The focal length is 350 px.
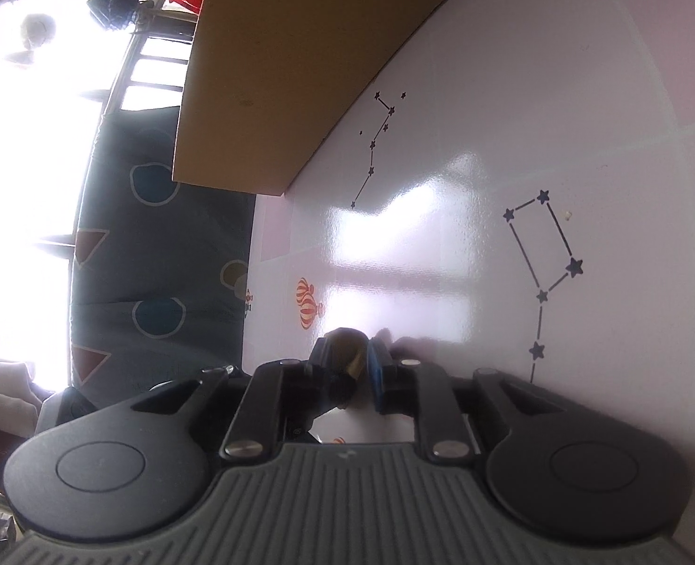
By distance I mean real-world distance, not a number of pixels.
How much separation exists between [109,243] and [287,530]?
5.192 feet

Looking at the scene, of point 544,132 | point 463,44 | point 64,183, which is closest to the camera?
point 544,132

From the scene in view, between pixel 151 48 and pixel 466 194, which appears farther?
pixel 151 48

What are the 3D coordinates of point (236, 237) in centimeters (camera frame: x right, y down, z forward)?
(-49.5, -20.0, 150.0)

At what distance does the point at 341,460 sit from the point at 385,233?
0.145 metres

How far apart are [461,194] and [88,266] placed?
1.576 m

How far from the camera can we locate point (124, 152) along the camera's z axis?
4.100 ft

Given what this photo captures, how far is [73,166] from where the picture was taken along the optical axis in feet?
4.395

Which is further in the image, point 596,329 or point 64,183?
point 64,183

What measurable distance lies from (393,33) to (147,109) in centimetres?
157.6

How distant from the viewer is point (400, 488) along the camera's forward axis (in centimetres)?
5.4

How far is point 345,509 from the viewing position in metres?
0.049

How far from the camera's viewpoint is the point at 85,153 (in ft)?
4.486

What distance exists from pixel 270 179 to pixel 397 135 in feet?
0.610

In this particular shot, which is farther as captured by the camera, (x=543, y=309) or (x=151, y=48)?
(x=151, y=48)

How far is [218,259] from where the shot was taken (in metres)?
1.469

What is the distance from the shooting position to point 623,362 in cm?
7.5

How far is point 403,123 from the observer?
0.183m

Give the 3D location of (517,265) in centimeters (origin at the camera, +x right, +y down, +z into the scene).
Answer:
(6.1, -0.6, 11.5)

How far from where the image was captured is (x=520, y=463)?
2.20 inches

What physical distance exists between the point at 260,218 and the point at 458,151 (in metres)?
0.372

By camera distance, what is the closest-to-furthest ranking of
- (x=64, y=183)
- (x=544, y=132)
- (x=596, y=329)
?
(x=596, y=329), (x=544, y=132), (x=64, y=183)

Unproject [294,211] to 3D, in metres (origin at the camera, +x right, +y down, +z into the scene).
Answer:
(-0.053, -0.070, 0.340)
